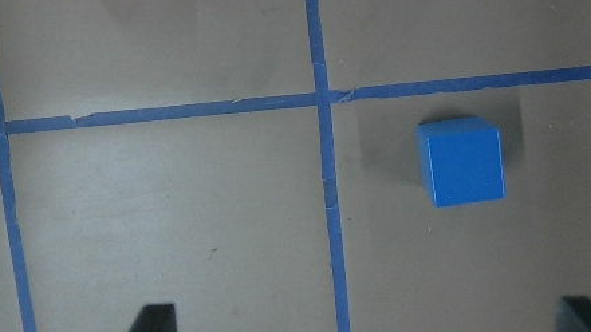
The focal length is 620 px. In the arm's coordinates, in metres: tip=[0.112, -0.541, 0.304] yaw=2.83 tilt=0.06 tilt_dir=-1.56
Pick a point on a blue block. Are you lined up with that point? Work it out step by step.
Blue block: pixel (460, 162)
Spot straight below the gripper: (342, 145)
Offset right in the image: about 0.077 m
Offset up in the image: about -0.006 m
Image right, in the arm's axes = (cos(yaw), sin(yaw)) = (cos(2.83), sin(2.83)) = (-0.952, 0.307)
Image up, in the arm's axes = (-sin(yaw), cos(yaw)) = (-0.307, -0.952)
Move = offset right * image right + offset up * image up = 0.077 * (-0.952, 0.307) + (-0.006) * (-0.307, -0.952) = (-0.071, 0.029) m
New position = tip + move = (0.112, -0.541) + (-0.071, 0.029) = (0.041, -0.512) m
Distance to move = sqrt((-0.071)^2 + 0.029^2) = 0.077 m
Lined up (within 0.02 m)? 0.077 >= 0.02, so no
